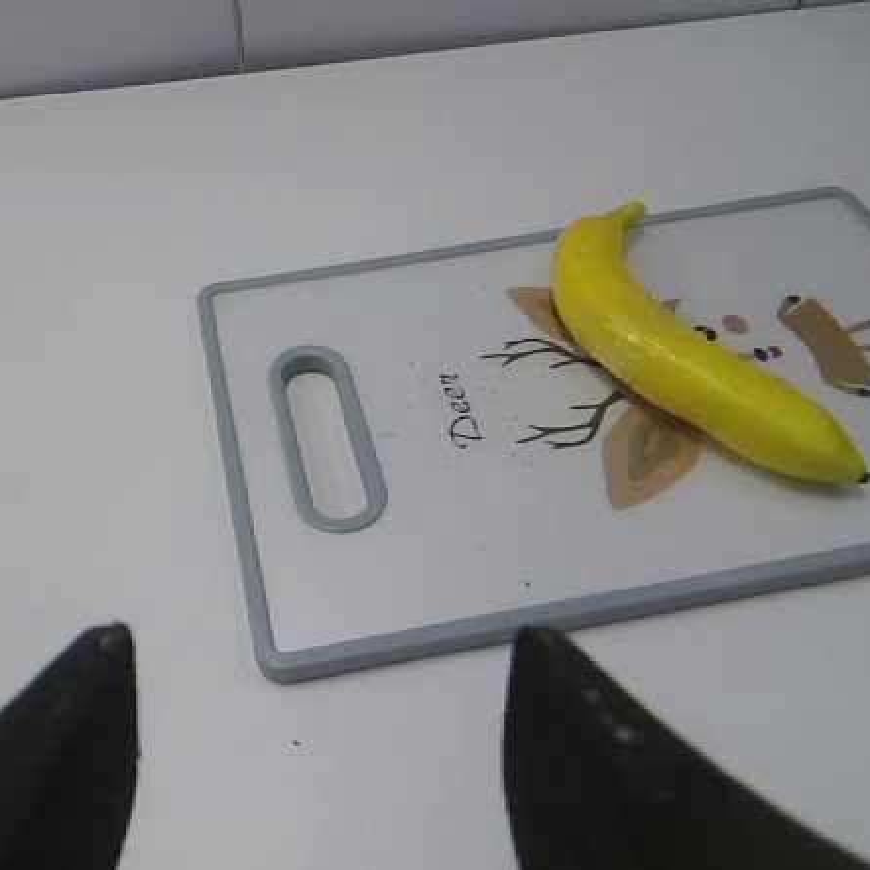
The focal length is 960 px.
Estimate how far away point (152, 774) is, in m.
0.356
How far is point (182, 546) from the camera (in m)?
0.418
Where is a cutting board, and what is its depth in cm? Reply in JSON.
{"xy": [514, 493], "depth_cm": 42.2}
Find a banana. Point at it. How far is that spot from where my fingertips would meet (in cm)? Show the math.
Where the fingertips would meet: pixel (321, 703), depth ≈ 12.0 cm
Banana: pixel (658, 355), depth ≈ 42.1 cm
Ahead = object depth − fingertip depth = 42.1 − 12.0 = 30.1 cm
Right of the fingertips ≈ 15.2 cm
Down from the fingertips ≈ -7.0 cm
Distance = √(ahead² + right² + down²) = √(30.1² + 15.2² + (-7.0)²) = 34.4 cm
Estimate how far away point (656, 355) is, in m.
0.422
